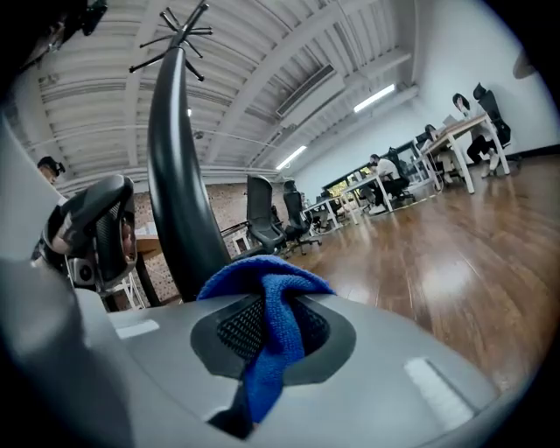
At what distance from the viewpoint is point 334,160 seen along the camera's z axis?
441.4 cm

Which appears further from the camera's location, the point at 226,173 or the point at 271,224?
the point at 226,173

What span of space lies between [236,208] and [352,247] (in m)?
3.233

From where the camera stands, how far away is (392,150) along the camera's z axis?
200.8cm

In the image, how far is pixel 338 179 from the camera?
15.211 ft

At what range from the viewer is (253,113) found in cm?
238.4

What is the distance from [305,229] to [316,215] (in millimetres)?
1730

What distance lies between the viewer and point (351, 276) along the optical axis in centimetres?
89.8

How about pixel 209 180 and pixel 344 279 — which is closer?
pixel 344 279

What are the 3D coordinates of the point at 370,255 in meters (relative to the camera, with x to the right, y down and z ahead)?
(0.851, 0.316, 1.067)

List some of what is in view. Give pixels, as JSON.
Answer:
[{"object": "cloth", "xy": [267, 336]}]

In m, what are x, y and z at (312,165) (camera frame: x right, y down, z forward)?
(1.348, -2.209, 4.964)

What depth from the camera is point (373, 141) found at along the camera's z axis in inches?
133.60

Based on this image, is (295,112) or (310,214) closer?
(295,112)

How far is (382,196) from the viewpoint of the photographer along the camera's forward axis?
94.59 inches

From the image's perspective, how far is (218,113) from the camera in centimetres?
203.3

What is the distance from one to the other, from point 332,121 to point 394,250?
4.449 metres

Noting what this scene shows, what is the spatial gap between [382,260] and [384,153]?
14.304 ft
